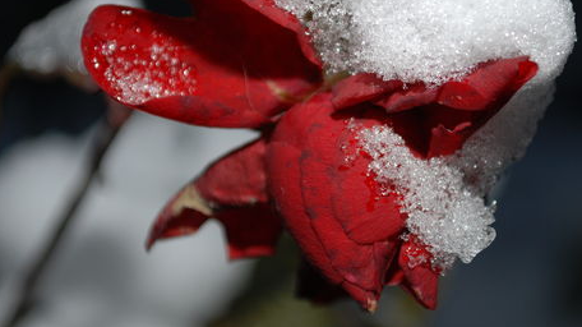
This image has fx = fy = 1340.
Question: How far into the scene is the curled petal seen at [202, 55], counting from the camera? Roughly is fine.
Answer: Roughly 201 mm.

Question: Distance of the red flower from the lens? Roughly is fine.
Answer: Roughly 194 mm.

